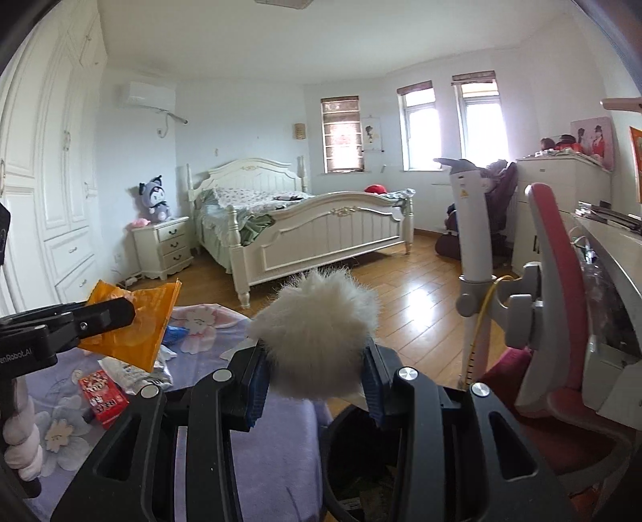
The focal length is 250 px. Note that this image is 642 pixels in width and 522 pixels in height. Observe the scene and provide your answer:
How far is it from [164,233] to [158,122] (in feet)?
5.179

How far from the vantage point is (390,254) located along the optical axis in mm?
2592

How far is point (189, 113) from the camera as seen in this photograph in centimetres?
266.8

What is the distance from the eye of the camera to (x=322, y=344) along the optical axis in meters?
0.093

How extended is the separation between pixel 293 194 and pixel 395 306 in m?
2.546

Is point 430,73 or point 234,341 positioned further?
point 430,73

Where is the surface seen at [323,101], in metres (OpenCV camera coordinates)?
(0.145, -2.889, 3.583)

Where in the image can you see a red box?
[102, 395]

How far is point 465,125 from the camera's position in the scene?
237.7cm

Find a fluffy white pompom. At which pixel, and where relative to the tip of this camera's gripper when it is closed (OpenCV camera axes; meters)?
(317, 333), offset (0.000, -0.011, -0.034)

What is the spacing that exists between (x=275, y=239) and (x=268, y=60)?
2842 mm

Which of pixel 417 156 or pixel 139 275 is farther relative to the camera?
pixel 417 156

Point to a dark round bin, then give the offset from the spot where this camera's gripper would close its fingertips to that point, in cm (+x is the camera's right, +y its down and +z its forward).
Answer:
(361, 461), offset (9.5, 36.6, 26.1)

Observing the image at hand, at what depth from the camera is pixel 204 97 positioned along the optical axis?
270.7 cm

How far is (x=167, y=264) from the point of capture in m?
2.343

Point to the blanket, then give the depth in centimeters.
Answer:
[281, 441], 19.0 centimeters

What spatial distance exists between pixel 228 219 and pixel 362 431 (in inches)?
55.30

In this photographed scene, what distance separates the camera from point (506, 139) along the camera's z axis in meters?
1.953

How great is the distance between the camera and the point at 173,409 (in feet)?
0.200

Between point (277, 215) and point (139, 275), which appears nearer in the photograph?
point (277, 215)

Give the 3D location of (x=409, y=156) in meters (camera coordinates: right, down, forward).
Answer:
(1.439, -1.717, 3.320)
